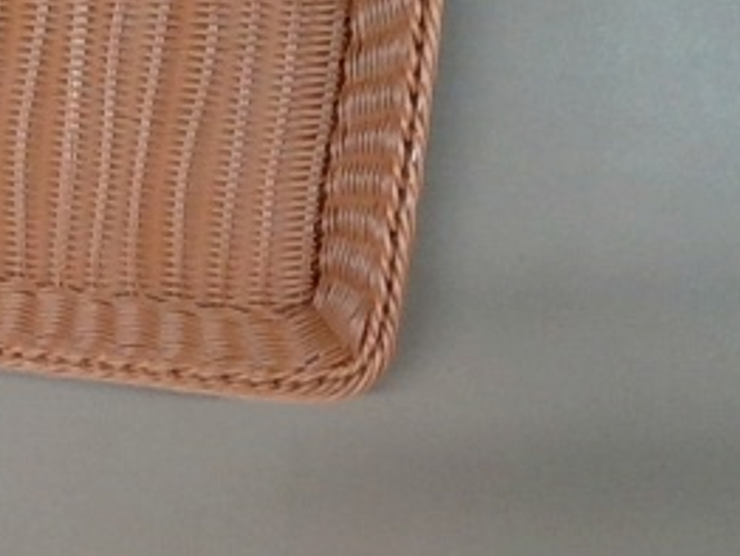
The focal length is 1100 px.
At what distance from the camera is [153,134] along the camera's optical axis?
22.67 inches

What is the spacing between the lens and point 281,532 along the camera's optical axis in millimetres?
608

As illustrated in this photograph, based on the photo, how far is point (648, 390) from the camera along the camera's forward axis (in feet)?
2.070

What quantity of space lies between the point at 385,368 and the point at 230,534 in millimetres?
142

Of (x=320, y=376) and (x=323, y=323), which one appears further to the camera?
(x=323, y=323)

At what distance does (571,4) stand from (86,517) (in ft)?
1.234

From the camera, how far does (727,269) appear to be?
0.631 m

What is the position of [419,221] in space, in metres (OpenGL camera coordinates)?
(0.024, 0.029, -0.603)

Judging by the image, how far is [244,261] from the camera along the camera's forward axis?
23.17 inches

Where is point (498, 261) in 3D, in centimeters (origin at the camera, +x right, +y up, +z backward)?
(6.6, 0.8, -61.2)

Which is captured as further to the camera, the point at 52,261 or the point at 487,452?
the point at 487,452

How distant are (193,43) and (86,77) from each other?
0.191 ft

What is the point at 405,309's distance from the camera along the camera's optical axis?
0.606m

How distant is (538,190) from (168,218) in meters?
0.197

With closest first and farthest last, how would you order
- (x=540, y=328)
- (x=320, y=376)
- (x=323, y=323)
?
(x=320, y=376), (x=323, y=323), (x=540, y=328)

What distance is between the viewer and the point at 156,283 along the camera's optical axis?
1.916 ft

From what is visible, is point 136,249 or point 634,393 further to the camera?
point 634,393

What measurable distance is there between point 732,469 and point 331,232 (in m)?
0.265

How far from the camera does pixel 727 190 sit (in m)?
0.627

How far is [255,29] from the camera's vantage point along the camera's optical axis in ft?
1.896

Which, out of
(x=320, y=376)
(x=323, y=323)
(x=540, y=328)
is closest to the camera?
(x=320, y=376)

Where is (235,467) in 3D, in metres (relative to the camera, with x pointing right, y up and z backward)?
(-0.075, -0.105, -0.601)

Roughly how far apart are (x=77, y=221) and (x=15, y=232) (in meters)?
0.034
